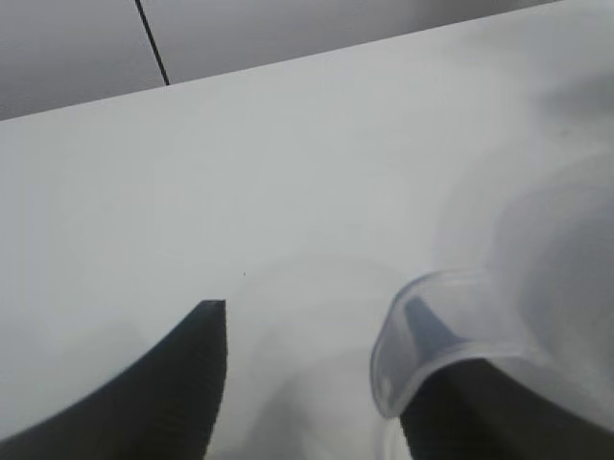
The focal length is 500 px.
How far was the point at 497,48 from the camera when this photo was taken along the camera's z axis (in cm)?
34.6

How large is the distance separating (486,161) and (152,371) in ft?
0.710

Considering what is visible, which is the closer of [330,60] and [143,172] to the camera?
[143,172]

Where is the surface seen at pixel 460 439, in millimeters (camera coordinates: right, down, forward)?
(22, 34, 75)

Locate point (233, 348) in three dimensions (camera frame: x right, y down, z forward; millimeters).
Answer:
(-31, 51, 194)

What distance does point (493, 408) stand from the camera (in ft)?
0.242

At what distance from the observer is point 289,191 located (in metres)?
0.261

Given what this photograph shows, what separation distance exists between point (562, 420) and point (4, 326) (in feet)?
0.732

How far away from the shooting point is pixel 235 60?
43.2 cm

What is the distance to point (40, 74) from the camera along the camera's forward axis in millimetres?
398

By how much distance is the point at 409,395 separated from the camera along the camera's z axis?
0.352 feet

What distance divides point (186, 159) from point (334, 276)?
13.0 cm

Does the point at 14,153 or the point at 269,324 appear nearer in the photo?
the point at 269,324

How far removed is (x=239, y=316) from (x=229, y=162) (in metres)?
0.111

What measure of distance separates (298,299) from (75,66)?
1.013ft

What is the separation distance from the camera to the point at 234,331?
0.200 meters

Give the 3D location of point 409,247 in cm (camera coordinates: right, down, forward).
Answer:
(4.3, 1.4, 22.2)

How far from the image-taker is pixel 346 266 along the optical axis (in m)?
0.218

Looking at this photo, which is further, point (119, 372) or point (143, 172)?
point (143, 172)

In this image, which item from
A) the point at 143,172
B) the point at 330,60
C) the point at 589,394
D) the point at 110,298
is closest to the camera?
the point at 589,394

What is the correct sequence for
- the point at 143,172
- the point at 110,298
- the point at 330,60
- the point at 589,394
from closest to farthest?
the point at 589,394 < the point at 110,298 < the point at 143,172 < the point at 330,60

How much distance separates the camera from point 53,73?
0.399 meters

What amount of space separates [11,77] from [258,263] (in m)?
0.301
